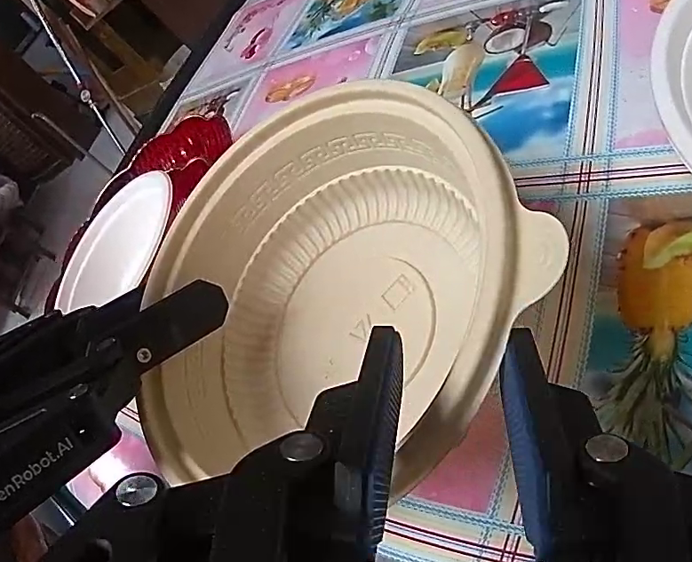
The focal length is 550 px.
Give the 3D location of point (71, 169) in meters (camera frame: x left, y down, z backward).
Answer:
(2.050, -0.730, -3.601)

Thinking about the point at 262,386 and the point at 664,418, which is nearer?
the point at 664,418

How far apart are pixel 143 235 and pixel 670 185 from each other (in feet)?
1.057

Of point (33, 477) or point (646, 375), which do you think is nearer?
point (33, 477)

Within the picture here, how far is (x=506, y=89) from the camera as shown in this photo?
25.8 cm

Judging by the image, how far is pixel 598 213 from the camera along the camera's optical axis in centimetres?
19.5

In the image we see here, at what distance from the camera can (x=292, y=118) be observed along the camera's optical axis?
0.649ft

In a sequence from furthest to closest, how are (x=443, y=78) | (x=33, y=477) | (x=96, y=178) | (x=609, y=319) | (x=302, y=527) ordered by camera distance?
(x=96, y=178) > (x=443, y=78) > (x=609, y=319) > (x=33, y=477) > (x=302, y=527)

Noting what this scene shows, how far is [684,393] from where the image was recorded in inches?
5.75

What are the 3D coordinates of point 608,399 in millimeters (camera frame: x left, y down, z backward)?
(-84, 41, -162)

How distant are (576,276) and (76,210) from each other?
336.9 cm

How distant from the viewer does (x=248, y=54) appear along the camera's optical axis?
1.626 ft

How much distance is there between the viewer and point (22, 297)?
297.9cm

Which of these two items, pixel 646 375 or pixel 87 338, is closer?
pixel 646 375

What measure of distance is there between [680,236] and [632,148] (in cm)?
4.9

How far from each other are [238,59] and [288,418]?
0.421m

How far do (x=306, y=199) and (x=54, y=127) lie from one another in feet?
11.603

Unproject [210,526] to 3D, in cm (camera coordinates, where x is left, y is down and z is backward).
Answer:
(2.2, 3.8, -7.6)

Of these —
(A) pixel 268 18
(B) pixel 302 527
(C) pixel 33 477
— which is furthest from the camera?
(A) pixel 268 18

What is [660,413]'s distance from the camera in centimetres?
14.8

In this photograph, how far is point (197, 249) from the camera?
212 mm

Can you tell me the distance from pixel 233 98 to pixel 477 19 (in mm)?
242

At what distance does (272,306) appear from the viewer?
21.7 centimetres
